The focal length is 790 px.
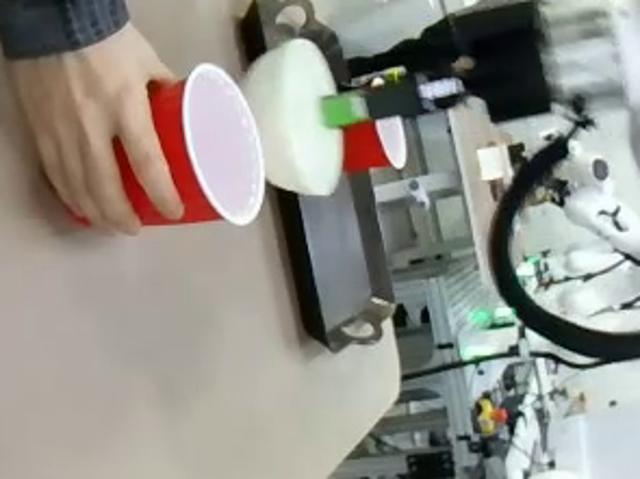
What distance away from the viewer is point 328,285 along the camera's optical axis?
88.0 centimetres

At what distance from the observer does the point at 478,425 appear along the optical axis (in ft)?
8.023

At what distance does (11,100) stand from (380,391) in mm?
726

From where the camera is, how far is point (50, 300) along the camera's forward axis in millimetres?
456

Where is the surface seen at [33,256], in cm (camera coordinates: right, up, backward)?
(-17.0, -1.0, -44.8)

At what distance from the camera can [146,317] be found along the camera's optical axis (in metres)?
0.554

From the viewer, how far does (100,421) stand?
0.481 metres

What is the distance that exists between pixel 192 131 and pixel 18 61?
0.118m

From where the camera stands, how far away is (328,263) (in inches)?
34.92

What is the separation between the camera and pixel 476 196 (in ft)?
7.252

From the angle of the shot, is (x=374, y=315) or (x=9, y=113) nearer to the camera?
(x=9, y=113)

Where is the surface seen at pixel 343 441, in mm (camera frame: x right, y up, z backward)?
(31, -232, -890)

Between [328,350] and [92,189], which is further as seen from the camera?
[328,350]

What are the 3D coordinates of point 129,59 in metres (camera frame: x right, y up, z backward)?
(-0.108, 0.105, -0.436)

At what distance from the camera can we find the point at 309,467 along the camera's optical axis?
780mm

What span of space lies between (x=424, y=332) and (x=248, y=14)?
6.131 ft

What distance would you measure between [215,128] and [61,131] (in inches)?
3.56

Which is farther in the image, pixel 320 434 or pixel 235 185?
pixel 320 434

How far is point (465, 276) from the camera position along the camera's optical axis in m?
2.604

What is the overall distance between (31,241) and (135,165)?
3.35 inches

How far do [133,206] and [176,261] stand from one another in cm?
16.6
